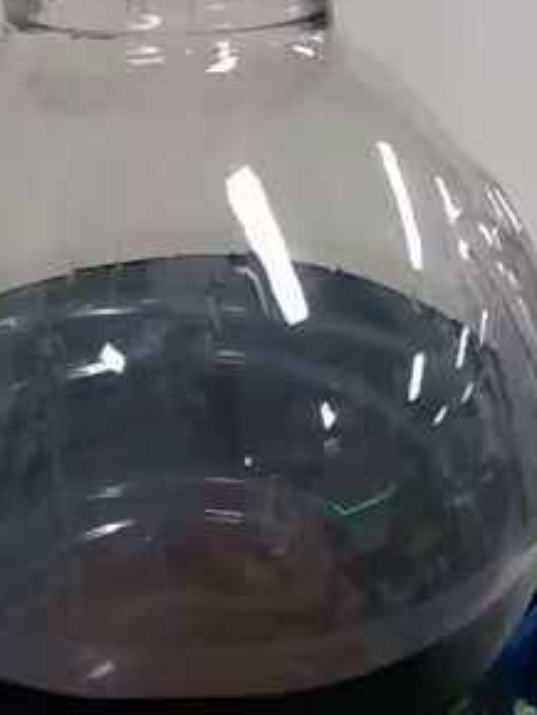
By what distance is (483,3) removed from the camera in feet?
1.392

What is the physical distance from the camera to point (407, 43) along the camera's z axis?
39.1 cm

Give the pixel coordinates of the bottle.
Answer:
[181, 441]

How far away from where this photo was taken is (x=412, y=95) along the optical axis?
40.2 centimetres

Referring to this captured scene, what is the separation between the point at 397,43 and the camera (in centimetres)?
38.6

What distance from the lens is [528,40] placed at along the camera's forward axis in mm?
466
